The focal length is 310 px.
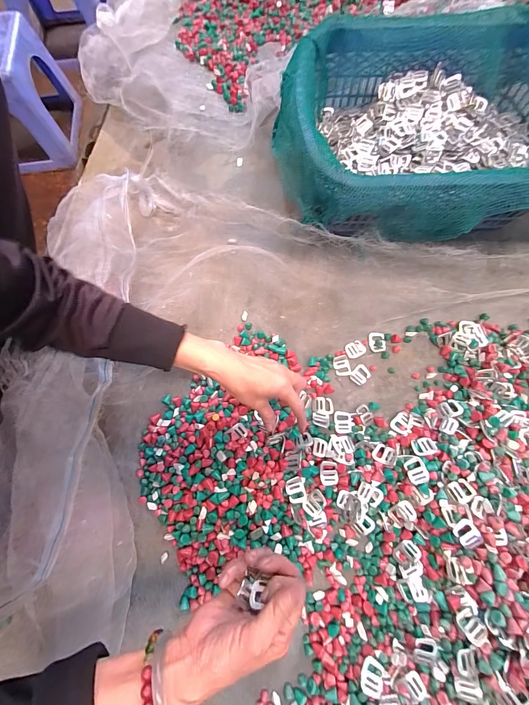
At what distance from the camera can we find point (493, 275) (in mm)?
550

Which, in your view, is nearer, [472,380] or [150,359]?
[150,359]

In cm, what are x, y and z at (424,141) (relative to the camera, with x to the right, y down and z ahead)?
(26.9, -35.6, 51.5)

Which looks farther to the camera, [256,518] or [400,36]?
[400,36]

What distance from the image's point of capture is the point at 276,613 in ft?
0.809

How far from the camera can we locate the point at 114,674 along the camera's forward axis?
0.840 feet

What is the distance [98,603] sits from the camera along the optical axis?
35.3 centimetres

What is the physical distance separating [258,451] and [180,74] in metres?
0.833

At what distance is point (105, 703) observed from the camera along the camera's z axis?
240mm

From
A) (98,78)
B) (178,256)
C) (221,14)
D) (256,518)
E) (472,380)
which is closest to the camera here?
(256,518)

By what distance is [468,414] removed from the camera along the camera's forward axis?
1.474 feet

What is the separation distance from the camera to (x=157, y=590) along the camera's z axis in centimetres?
42.1

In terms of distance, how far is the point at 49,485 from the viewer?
33.1 cm

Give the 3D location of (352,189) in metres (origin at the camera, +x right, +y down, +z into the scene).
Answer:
(0.123, -0.227, 0.427)

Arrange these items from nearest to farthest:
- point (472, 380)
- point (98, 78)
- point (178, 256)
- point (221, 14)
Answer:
point (472, 380)
point (178, 256)
point (98, 78)
point (221, 14)

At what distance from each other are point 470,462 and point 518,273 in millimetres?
362

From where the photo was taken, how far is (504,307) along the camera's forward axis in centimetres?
53.3

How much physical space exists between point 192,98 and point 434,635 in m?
1.020

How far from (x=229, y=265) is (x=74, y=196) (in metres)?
0.255

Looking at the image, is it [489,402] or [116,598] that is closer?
[116,598]

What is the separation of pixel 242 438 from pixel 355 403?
0.613 ft

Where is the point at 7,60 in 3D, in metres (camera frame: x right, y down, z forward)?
(-0.534, -0.607, 0.635)

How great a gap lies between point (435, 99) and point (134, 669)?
34.20 inches
